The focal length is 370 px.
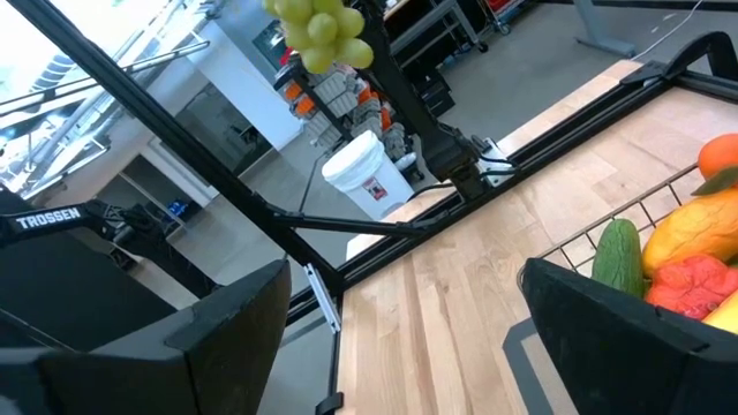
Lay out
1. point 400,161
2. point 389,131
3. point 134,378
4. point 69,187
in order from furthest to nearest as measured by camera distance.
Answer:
1. point 69,187
2. point 389,131
3. point 400,161
4. point 134,378

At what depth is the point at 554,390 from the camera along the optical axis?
40.4 cm

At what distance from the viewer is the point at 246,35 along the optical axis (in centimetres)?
500.4

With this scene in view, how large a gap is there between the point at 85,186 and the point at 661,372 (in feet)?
19.95

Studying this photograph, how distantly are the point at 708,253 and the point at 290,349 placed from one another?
2.394 ft

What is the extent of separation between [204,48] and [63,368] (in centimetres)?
576.4

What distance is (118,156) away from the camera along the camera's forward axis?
189.95 inches

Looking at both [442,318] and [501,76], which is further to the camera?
[501,76]

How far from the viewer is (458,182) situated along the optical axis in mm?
712

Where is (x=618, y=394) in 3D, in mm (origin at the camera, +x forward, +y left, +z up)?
(71, -48, -36)

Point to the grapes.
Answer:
[324,29]

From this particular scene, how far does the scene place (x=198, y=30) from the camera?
484.5 cm

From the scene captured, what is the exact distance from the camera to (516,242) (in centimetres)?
59.7

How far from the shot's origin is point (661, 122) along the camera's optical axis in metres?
0.57

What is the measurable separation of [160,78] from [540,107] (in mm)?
4713

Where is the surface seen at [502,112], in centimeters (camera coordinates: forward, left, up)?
(283.1, -100.4, 74.2)

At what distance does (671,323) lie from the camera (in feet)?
0.22

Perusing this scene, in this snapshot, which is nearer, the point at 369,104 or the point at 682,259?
the point at 682,259
